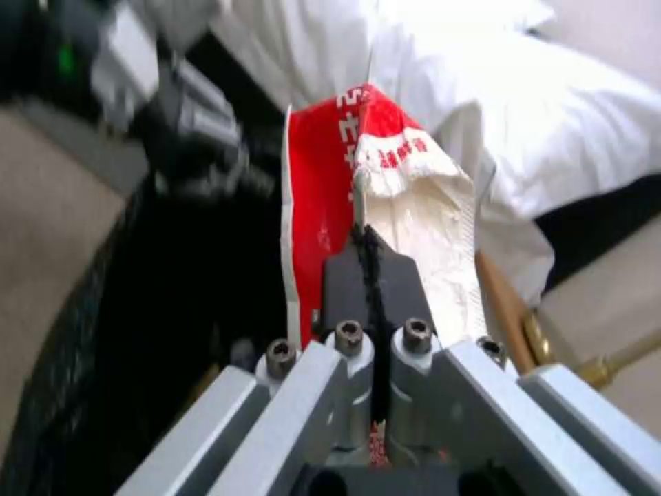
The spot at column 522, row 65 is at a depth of 0.789 meters.
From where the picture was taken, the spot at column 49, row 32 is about 0.172 meters away.
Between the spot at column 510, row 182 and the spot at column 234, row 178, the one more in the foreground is the spot at column 234, row 178.
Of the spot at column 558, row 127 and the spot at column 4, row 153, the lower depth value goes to the spot at column 4, row 153.
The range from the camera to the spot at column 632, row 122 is 0.743 meters.
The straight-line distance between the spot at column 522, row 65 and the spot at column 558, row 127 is 0.142 meters.
